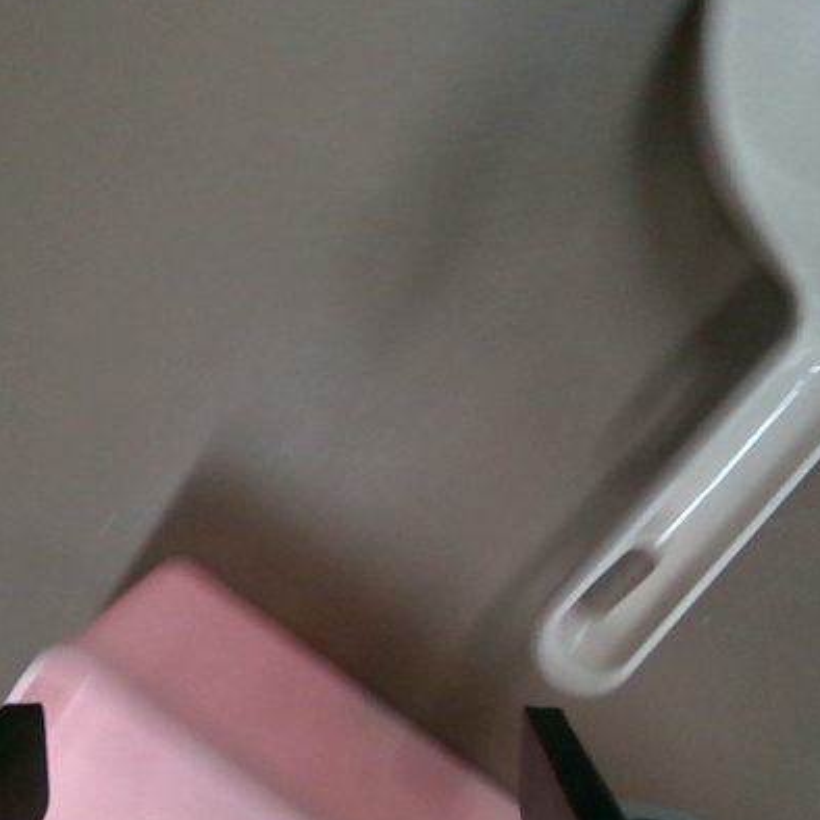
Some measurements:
> How far are the tips of the gripper jaws from the handle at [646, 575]?
19.6 centimeters
